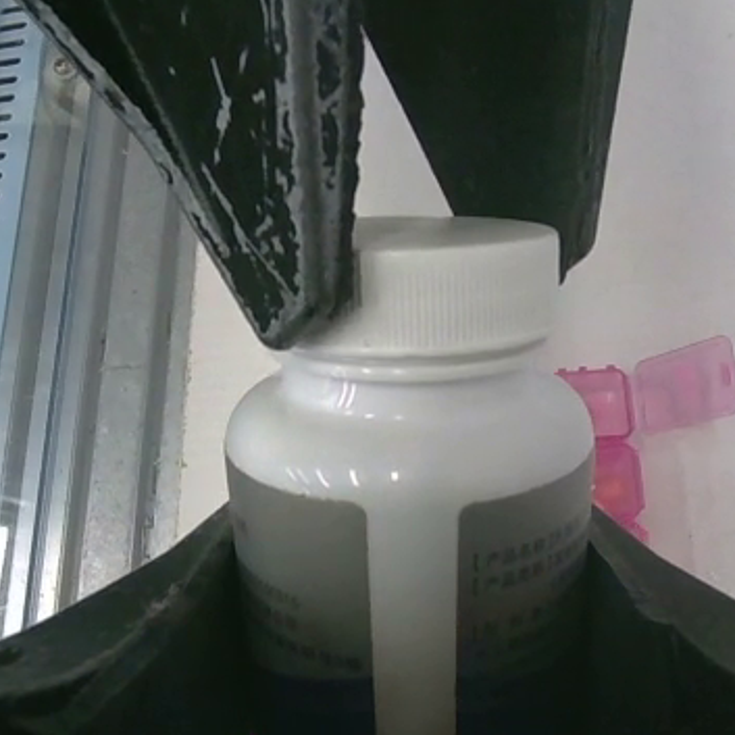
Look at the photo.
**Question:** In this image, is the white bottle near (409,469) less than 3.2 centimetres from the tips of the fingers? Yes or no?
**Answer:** No

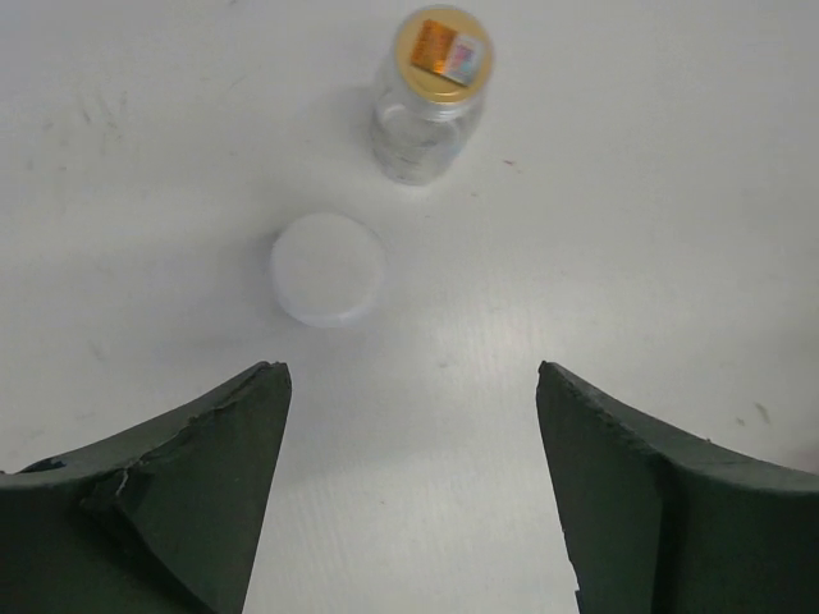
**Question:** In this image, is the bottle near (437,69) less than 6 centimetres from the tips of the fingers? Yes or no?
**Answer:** No

